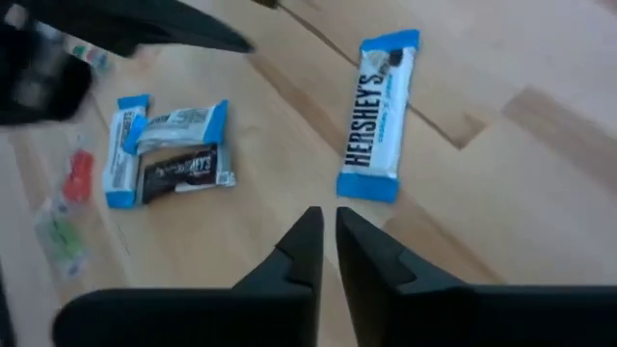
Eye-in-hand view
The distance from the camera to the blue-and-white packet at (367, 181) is 16.5 centimeters.
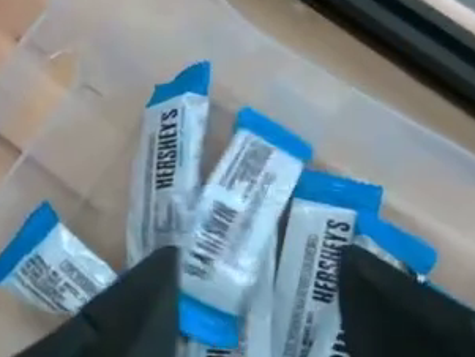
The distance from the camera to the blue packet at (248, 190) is 18.3 centimeters.
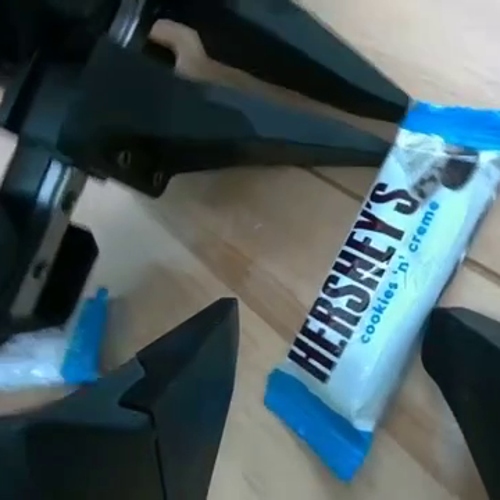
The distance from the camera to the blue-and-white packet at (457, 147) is 9.6 centimeters.
